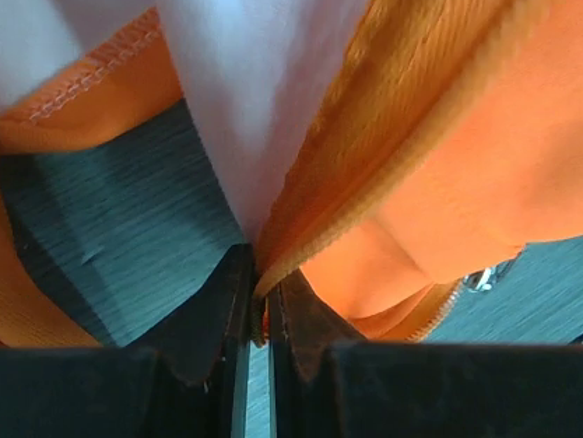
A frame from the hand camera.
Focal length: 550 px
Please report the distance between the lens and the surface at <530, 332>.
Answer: 26.2 centimetres
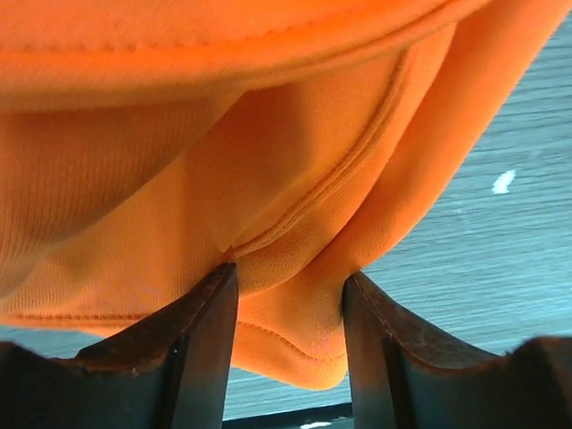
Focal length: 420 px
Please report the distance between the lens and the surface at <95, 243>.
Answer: 12.1 centimetres
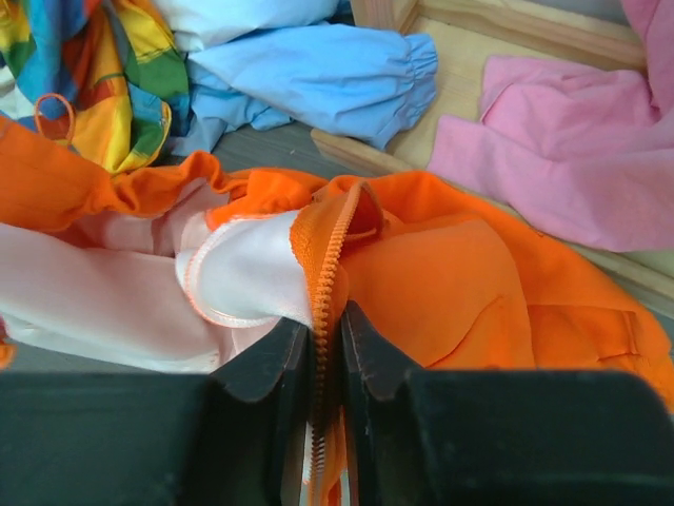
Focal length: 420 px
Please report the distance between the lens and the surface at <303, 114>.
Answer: 44.2 centimetres
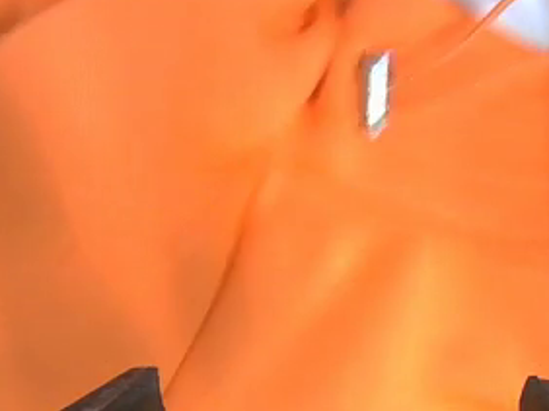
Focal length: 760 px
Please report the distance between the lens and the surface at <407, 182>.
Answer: 22.7 centimetres
